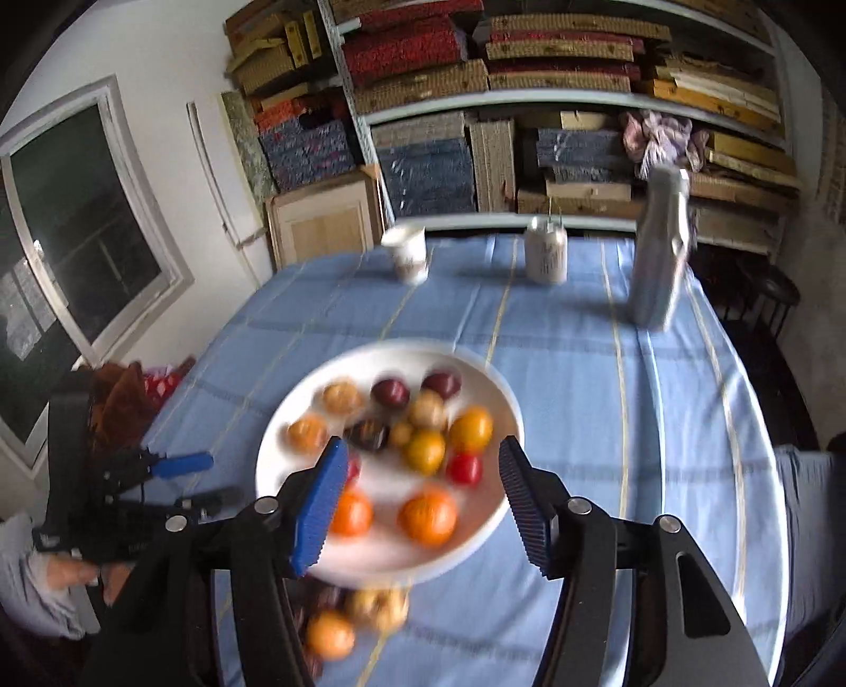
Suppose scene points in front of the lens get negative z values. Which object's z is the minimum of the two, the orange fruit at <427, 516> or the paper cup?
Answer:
the paper cup
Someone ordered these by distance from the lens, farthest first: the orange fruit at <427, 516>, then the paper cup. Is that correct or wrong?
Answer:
wrong
